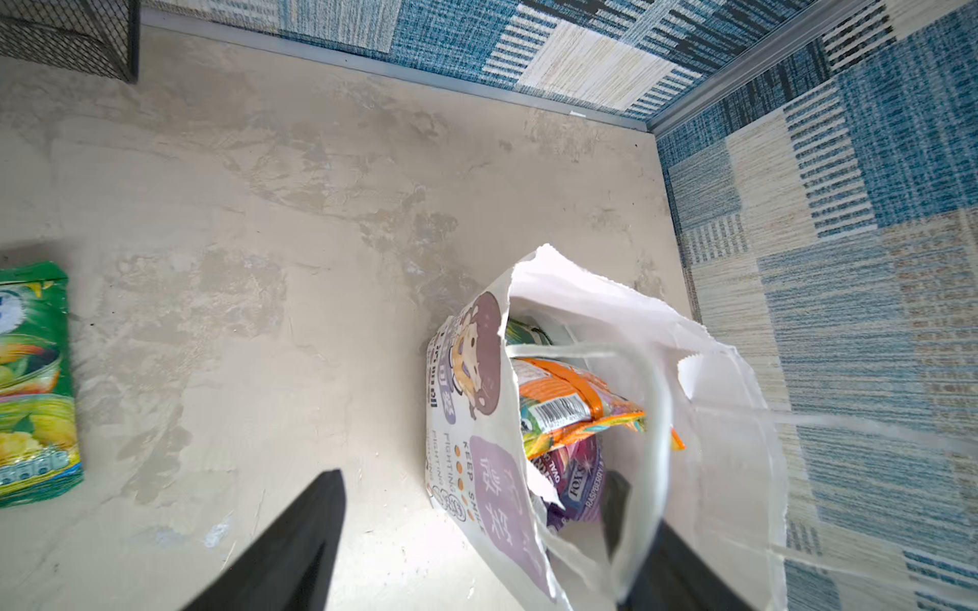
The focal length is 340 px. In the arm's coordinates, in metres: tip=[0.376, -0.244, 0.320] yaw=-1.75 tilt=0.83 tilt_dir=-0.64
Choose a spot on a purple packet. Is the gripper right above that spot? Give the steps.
Purple packet: at (572, 465)
Where the gripper would land: (339, 419)
Offset right in the image ≈ 0.164 m
Offset up in the image ≈ -0.030 m
Image right, in the arm's axes = (cos(yaw), sin(yaw)) = (cos(-1.75), sin(-1.75)) = (-0.178, -0.984)
Image up, in the arm's axes = (-sin(yaw), cos(yaw)) = (0.984, -0.178)
Move = offset right × image right + offset up × image up = 0.164 × (-0.178, -0.984) + (-0.030) × (0.984, -0.178) = (-0.059, -0.156) m
Goal = tip + move = (0.376, -0.244) + (-0.059, -0.156) = (0.317, -0.400) m
Distance to move = √((-0.059)² + (-0.156)²) = 0.167 m
Lined up (within 0.02 m)? 0.167 ≥ 0.02, so no
